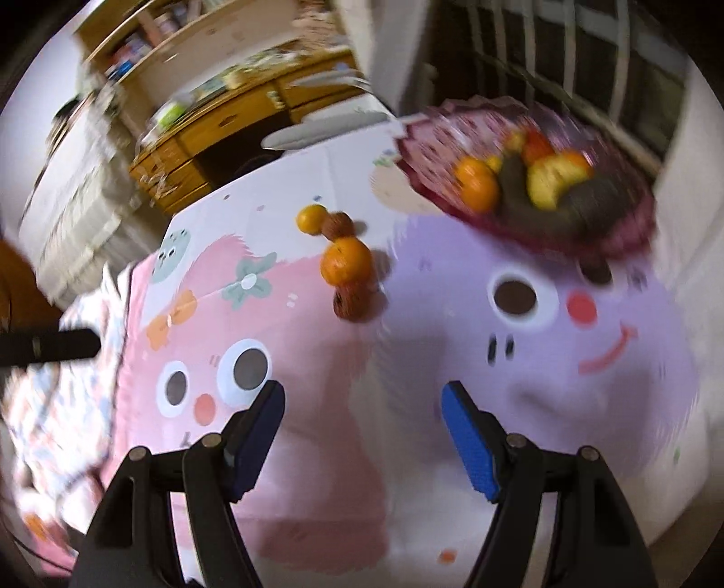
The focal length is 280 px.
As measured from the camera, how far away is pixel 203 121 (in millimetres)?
803

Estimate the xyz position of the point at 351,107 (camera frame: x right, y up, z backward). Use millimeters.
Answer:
(-39, 680, -737)

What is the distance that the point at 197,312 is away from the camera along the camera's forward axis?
297 millimetres

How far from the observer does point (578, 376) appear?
0.17 meters

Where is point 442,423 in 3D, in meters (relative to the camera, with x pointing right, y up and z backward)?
(0.057, -0.080, -0.182)

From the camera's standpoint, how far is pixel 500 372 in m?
0.19

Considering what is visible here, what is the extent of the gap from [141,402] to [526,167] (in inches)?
20.63

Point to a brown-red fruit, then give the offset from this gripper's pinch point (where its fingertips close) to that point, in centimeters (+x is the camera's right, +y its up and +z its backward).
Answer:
(340, 225), offset (-2.4, 12.3, -13.7)

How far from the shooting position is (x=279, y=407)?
10.9 cm

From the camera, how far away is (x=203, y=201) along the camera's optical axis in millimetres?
431

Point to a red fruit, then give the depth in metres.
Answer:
(352,304), 0.219 metres

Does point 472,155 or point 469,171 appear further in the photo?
point 472,155

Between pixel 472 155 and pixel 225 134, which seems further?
pixel 225 134

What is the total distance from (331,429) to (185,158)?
1317 millimetres

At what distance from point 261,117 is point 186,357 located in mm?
1055

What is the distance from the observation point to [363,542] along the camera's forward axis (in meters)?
0.15

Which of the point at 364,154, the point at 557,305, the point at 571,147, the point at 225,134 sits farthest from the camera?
the point at 225,134

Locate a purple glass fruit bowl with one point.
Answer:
[435,158]

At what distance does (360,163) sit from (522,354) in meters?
0.31

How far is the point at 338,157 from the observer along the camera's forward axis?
0.37 meters
